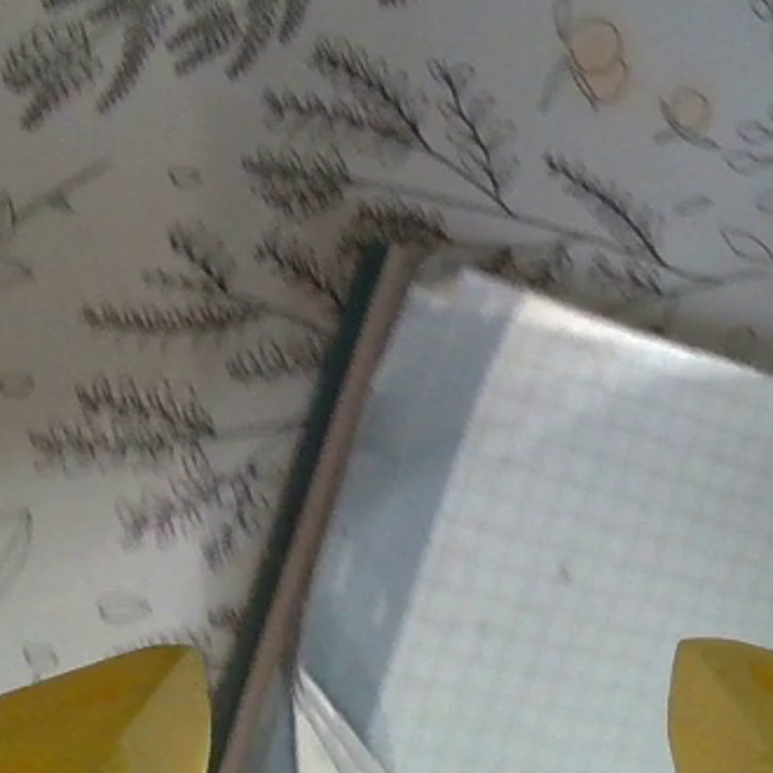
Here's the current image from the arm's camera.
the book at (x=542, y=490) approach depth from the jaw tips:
2 inches
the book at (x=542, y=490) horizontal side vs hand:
right
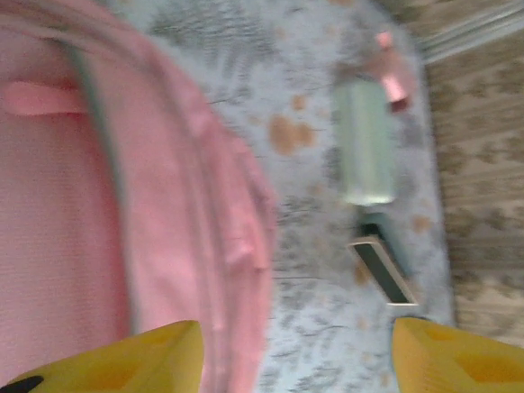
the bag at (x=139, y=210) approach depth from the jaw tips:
3 inches
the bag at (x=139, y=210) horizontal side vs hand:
left
